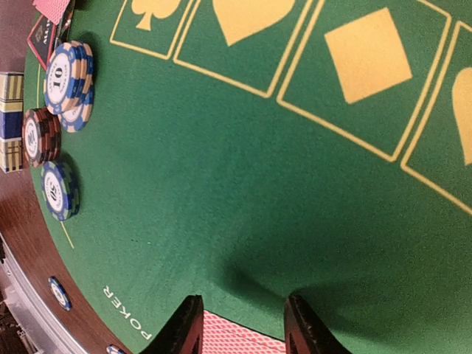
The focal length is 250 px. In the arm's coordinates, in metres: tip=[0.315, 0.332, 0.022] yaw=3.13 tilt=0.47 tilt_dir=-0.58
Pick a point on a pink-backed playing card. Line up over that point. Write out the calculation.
Pink-backed playing card: at (57, 9)
Going straight down, the gripper lands at: (249, 300)
Offset right in the picture ~ -0.107 m
Offset up in the picture ~ 0.150 m
Picture right, in the arm's axes = (cos(yaw), sin(yaw)) = (cos(3.13), sin(3.13)) = (-1.000, 0.012)
Picture up, in the arm's axes = (-sin(yaw), cos(yaw)) = (-0.012, -1.000)
Move = offset right * picture right + offset up * picture up = -0.107 * (-1.000, 0.012) + 0.150 * (-0.012, -1.000) = (0.105, -0.151) m
New position = tip + move = (0.315, 0.332) + (0.105, -0.151) = (0.420, 0.181) m
Length of the move = sqrt(0.105**2 + (-0.151)**2) = 0.184 m
Lined up already (within 0.02 m)? 0.184 >= 0.02, so no
